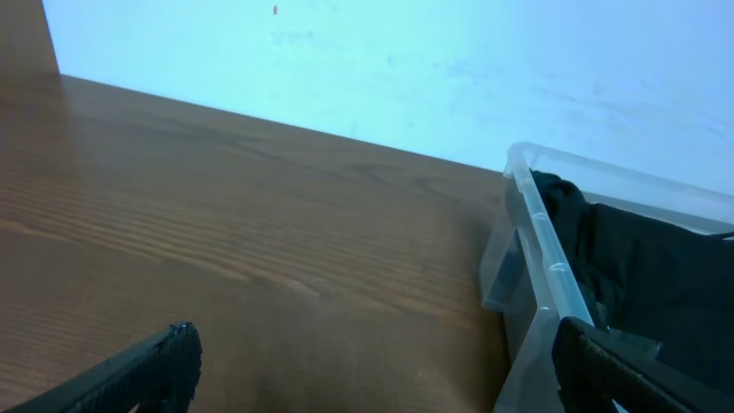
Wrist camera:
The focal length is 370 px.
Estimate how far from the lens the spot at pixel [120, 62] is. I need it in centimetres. 58.9 cm
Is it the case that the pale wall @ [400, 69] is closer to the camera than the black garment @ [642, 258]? nope
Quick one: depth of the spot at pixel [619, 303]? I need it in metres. 0.223 m
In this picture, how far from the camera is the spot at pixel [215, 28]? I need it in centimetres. 54.9 cm
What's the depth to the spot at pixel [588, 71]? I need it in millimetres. 521 mm
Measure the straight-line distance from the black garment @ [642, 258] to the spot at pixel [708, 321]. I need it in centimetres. 4.4 cm
